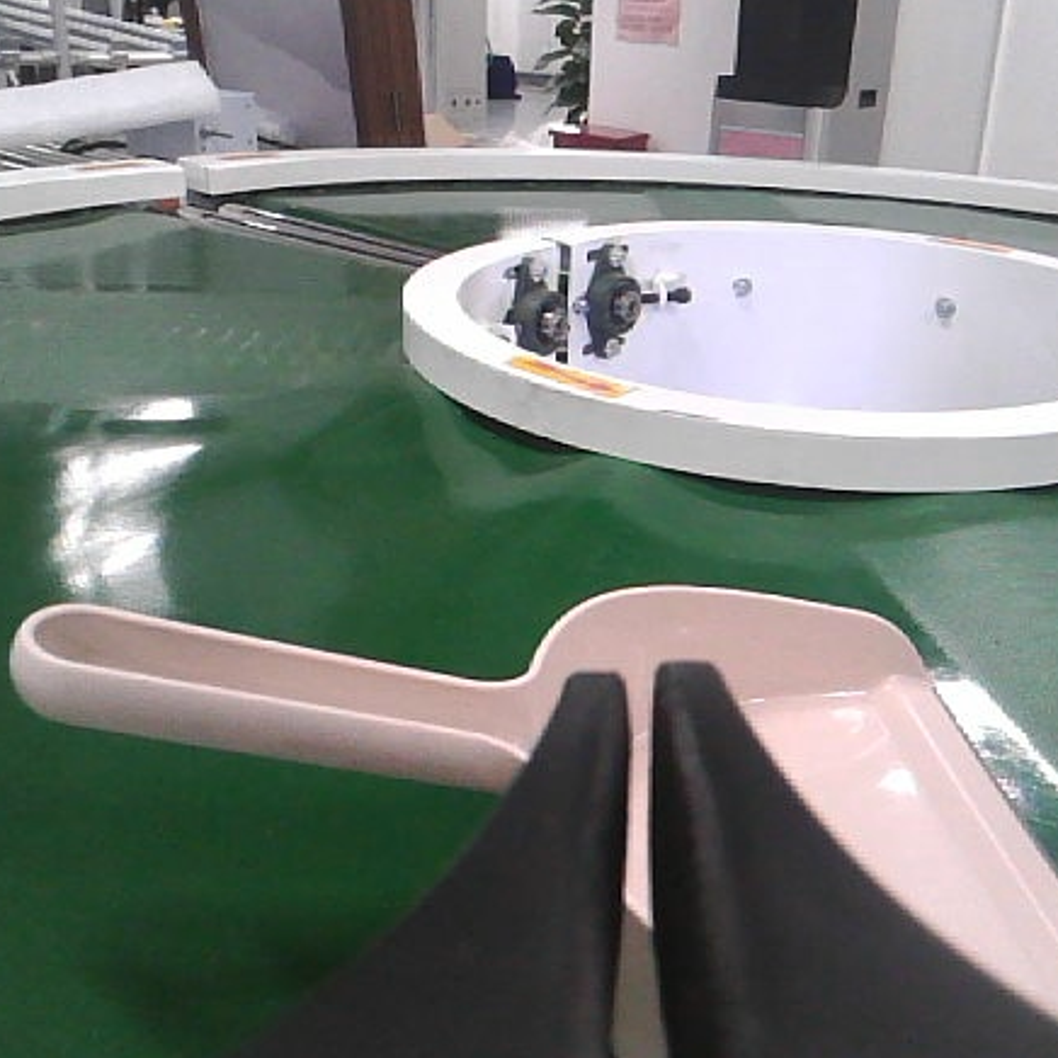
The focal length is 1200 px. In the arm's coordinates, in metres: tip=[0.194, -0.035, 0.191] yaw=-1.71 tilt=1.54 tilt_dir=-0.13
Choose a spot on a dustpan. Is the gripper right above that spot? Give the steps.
Dustpan: at (826, 690)
Spot straight below the gripper: (633, 928)
Gap right in the picture ~ 0.076 m
Gap up in the picture ~ 0.271 m
Picture right, in the arm's axes = (cos(yaw), sin(yaw)) = (cos(-1.71), sin(-1.71)) = (-0.139, -0.990)
Picture up, in the arm's axes = (-sin(yaw), cos(yaw)) = (0.990, -0.139)
Move = gap right * picture right + gap up * picture up = 0.076 * (-0.139, -0.990) + 0.271 * (0.990, -0.139) = (0.258, -0.113) m
Target = tip + move = (0.194, -0.035) + (0.258, -0.113) = (0.452, -0.148) m
Distance to move = sqrt(0.258**2 + (-0.113)**2) = 0.282 m
Lined up (within 0.02 m)? 0.282 >= 0.02, so no
